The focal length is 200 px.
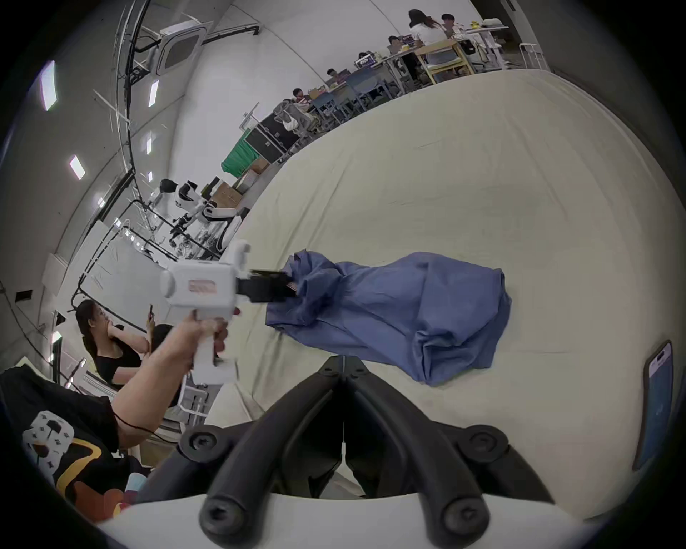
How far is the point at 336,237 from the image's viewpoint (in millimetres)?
460

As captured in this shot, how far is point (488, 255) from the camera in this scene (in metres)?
0.23

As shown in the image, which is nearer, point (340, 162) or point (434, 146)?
point (434, 146)

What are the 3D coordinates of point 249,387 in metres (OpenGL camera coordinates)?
(-0.219, -0.264, -0.396)

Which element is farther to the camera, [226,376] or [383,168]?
[383,168]

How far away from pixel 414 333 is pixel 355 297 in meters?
0.10

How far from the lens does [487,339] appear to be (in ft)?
0.58

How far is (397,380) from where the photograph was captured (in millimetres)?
229

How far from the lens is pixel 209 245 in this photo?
304.3 centimetres

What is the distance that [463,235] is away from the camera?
265mm

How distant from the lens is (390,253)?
13.26 inches

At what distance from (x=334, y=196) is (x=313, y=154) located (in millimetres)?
693

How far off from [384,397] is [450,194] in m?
0.35

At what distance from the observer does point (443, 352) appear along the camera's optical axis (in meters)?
0.20

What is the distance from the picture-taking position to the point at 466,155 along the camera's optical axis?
0.33 meters

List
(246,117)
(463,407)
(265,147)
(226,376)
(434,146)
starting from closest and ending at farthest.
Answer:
(463,407)
(226,376)
(434,146)
(265,147)
(246,117)

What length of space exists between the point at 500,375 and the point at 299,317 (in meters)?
0.30

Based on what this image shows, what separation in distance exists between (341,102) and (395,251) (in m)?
3.95

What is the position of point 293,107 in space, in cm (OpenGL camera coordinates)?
(-88.8, 300.9, -278.3)

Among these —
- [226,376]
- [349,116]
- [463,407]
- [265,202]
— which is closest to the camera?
[463,407]

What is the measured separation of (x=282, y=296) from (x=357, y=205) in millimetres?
283

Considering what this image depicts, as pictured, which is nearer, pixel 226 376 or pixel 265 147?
pixel 226 376

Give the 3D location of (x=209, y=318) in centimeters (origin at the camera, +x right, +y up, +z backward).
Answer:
(-19.5, -6.4, -25.2)
